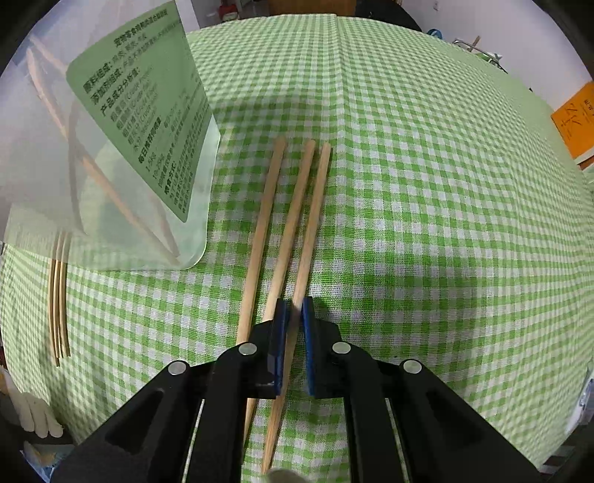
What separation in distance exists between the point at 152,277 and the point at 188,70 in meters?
0.172

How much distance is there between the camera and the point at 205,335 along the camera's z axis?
15.7cm

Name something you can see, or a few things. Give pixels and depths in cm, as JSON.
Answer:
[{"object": "container", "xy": [111, 149], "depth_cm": 6.6}]

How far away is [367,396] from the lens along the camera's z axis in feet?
0.174

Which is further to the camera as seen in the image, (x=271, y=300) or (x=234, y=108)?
(x=234, y=108)

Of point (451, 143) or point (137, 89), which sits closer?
point (137, 89)

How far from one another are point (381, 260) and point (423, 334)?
6.9cm

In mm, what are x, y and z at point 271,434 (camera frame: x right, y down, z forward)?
(-18, 141, 127)

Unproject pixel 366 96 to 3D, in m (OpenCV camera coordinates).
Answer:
(0.083, -0.174, 0.216)

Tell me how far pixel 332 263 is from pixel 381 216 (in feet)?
0.187

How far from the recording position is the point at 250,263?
166 millimetres

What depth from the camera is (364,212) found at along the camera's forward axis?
0.178 meters

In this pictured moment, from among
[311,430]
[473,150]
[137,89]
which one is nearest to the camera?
[137,89]

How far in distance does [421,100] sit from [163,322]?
0.375 meters

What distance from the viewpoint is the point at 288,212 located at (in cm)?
18.0

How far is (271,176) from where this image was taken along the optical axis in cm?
18.7

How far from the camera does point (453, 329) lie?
0.482ft

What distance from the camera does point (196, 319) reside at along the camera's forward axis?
0.161 m
